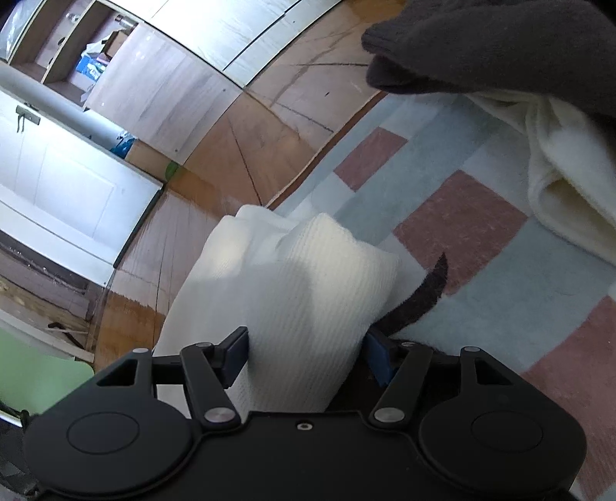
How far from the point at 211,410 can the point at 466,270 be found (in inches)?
5.62

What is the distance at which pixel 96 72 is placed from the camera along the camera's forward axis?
82.5cm

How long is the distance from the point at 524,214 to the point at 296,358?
14.5 centimetres

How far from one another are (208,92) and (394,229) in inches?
47.96

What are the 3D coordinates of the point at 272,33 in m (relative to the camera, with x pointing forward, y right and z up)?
(0.918, -0.128, 1.014)

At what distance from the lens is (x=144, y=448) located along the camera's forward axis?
4.3 cm

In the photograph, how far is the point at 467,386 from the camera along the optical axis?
0.06 meters

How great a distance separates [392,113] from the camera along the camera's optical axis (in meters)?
0.25

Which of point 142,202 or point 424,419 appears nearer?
point 424,419

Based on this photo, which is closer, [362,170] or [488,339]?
[488,339]

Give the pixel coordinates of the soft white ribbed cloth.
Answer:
(285, 278)

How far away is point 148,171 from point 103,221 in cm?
44.1

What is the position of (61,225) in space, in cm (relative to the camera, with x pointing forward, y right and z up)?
(129.7, -148.1, 28.1)

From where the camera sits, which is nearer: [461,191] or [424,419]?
[424,419]

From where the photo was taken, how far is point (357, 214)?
0.23 meters

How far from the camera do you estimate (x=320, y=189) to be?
27.8 cm

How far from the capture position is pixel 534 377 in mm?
92

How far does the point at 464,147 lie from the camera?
0.566ft
